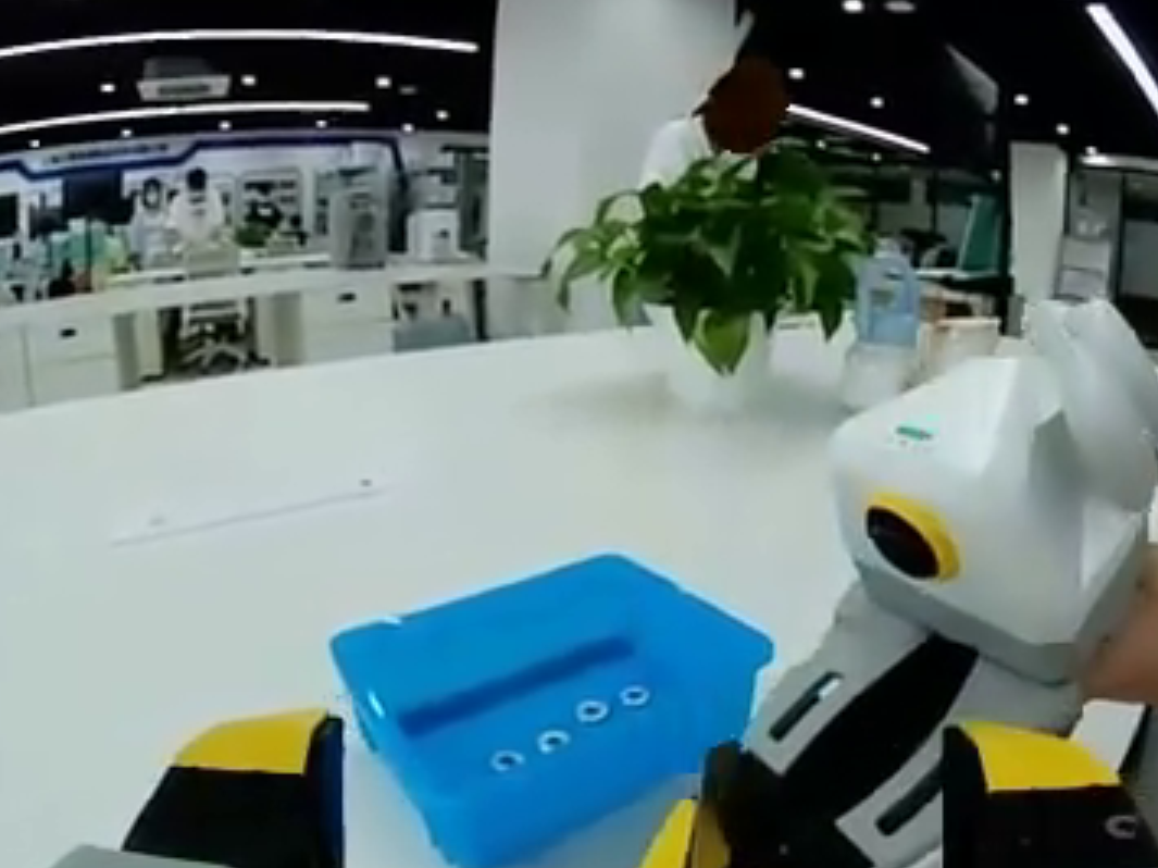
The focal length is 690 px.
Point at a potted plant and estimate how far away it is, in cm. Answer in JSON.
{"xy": [719, 246], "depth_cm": 72.7}
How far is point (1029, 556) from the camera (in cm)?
12.7
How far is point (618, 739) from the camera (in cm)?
23.8
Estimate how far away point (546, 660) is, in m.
0.346
